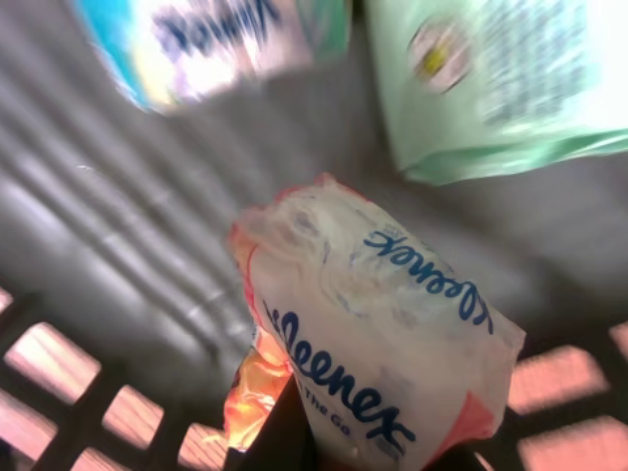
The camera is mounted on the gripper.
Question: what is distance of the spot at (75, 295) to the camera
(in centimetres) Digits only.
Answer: 14.6

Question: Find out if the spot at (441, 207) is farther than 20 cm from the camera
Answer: No.

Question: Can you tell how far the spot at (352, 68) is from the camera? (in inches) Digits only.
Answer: 4.1

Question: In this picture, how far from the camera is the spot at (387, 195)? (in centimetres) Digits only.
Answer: 12.1

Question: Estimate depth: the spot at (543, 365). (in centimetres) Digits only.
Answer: 12.3

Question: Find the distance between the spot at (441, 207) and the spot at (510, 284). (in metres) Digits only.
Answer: 0.037

